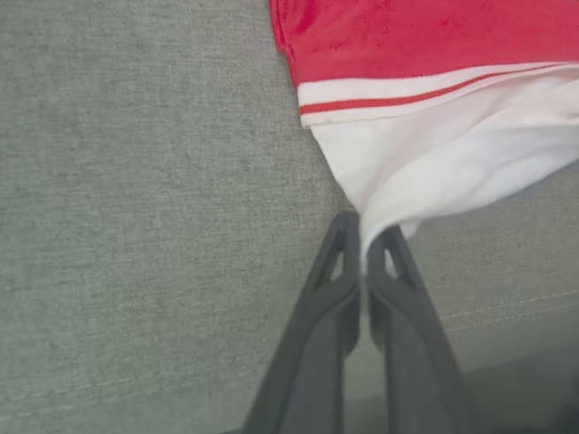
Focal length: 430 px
camera-to-surface at x=33, y=249 distance	16.2 cm
the surface at x=275, y=147 observed depth	17.7 cm
the surface at x=270, y=296 depth	17.4 cm
the surface at x=439, y=48 distance from lens	18.4 cm
the surface at x=270, y=173 z-depth	17.5 cm
